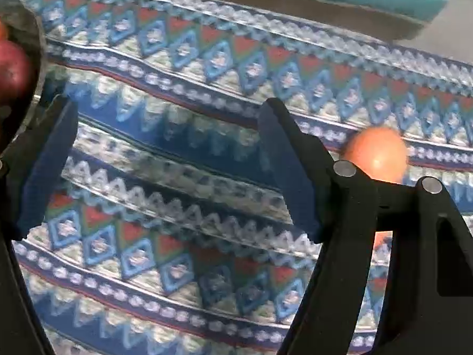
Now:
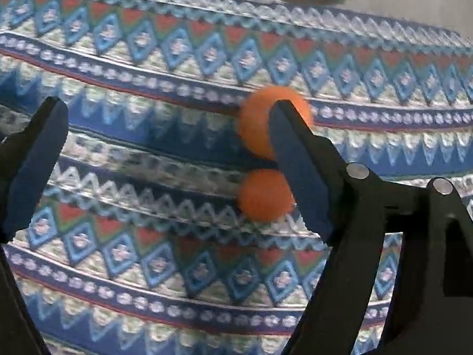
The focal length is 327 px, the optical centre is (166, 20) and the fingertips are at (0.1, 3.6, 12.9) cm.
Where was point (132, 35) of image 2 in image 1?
[244, 65]
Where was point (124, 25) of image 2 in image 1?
[236, 54]
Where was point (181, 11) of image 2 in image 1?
[294, 45]
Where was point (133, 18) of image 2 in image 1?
[245, 47]
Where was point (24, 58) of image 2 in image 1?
[127, 81]
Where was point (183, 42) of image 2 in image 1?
[294, 75]
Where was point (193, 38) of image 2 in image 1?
[302, 73]
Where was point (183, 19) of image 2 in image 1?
[294, 52]
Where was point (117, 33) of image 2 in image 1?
[228, 61]
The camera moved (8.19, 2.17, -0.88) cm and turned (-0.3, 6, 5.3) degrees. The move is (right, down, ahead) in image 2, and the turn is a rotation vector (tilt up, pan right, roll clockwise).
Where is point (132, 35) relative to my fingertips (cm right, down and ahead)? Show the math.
Match in image 1: (244, 65)
Lens distortion: small
With the camera's turn undone = (244, 65) rotated by (0.3, -6, -5.3) degrees = (212, 57)
Parallax in x = 212 - 132 = 80 px
Pixels from centre = 212 - 166 = 46 px
Depth = (focal length * move right - pixels from centre * move ahead) / parallax = (327 * 8.19 - 46 * (-0.88)) / 80 = (2678.13 - (-40.48)) / 80 = 2718.61 / 80 = 34.0 cm
Right of the camera = (x - centre x) * depth / focal length = (132 - 166) * 34.0 / 327 = -3.5 cm
Down from the camera = (y - centre y) * depth / focal length = (35 - 20) * 34.0 / 327 = 1.6 cm
Offset = (right, down, depth) - fingertips = (-3.5, 1.6, 34.0) - (0.1, 3.6, 12.9) = (-3.6, -2.0, 21.1) cm
Between the fingers? no
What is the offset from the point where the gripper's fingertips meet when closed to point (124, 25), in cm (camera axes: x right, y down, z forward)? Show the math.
Match in image 1: (236, 54)
Lens distortion: small
With the camera's turn undone = (236, 54) rotated by (0.3, -6, -5.3) degrees = (204, 47)
Parallax in x = 204 - 124 = 80 px
Pixels from centre = 204 - 166 = 38 px
Depth = (focal length * move right - pixels from centre * move ahead) / parallax = (327 * 8.19 - 38 * (-0.88)) / 80 = (2678.13 - (-33.44)) / 80 = 2711.57 / 80 = 33.9 cm
Right of the camera = (x - centre x) * depth / focal length = (124 - 166) * 33.9 / 327 = -4.4 cm
Down from the camera = (y - centre y) * depth / focal length = (25 - 20) * 33.9 / 327 = 0.5 cm
Offset = (right, down, depth) - fingertips = (-4.4, 0.5, 33.9) - (0.1, 3.6, 12.9) = (-4.5, -3.1, 21.0) cm
Between the fingers? no
